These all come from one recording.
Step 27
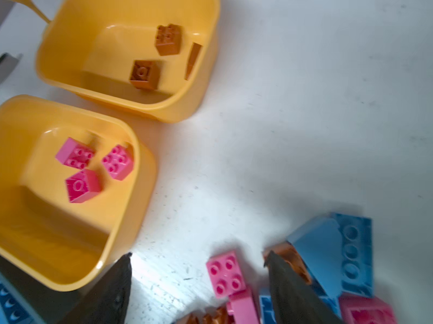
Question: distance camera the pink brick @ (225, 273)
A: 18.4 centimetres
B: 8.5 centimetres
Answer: A

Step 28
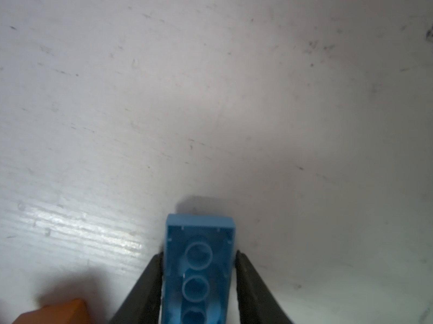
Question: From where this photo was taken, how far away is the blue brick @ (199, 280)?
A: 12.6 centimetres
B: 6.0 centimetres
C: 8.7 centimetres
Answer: C

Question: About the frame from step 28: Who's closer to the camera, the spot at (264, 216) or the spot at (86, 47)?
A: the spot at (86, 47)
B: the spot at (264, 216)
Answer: A

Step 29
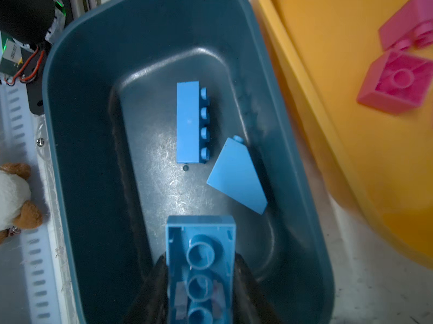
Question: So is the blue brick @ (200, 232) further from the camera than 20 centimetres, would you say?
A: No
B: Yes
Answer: A

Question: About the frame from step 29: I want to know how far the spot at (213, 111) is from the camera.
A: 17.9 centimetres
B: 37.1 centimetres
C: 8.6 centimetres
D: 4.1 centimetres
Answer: A

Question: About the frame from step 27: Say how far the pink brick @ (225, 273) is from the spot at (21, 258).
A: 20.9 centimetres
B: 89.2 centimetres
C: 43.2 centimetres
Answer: A

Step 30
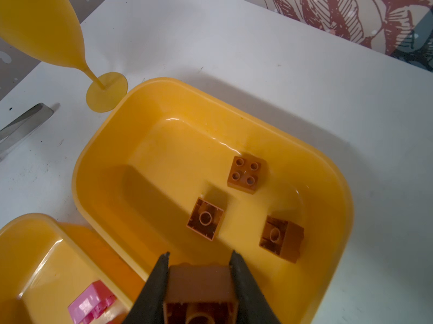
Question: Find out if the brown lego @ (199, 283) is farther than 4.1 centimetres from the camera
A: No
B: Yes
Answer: B

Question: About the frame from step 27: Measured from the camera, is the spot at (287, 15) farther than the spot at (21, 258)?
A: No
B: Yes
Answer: B

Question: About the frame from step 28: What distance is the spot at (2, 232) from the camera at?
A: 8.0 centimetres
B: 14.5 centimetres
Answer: A

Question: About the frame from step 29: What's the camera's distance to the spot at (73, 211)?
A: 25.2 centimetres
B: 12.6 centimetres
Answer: B

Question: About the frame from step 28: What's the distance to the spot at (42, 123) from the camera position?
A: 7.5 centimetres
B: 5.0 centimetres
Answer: A

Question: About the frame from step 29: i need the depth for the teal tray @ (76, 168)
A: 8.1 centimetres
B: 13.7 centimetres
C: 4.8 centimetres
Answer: B

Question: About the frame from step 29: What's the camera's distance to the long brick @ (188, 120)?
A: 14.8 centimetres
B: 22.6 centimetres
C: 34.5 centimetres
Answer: A

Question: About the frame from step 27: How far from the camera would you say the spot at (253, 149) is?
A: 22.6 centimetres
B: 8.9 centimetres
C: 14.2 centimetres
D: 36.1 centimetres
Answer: A

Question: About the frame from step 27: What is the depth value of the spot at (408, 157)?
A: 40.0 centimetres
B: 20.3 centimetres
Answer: B

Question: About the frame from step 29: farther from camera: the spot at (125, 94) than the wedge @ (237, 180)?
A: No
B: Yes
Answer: B

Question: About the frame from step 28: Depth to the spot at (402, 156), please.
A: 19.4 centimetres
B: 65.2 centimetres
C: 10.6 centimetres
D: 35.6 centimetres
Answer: C

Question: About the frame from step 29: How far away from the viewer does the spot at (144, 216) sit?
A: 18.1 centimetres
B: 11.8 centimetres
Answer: A

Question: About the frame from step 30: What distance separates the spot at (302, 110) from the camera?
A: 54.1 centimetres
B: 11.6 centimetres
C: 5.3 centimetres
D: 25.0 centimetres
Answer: D

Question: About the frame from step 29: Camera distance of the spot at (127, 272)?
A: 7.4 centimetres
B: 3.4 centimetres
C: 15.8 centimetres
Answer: C

